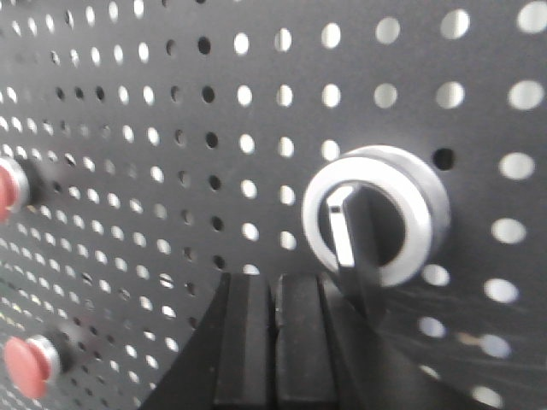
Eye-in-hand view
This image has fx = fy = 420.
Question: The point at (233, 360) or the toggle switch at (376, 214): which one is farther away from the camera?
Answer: The toggle switch at (376, 214) is the farther one.

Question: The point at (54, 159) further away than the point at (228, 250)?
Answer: Yes.

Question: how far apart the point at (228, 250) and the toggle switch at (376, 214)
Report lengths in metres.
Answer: Around 0.07 meters.

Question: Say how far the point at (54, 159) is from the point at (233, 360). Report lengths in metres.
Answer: That's roughly 0.18 meters.

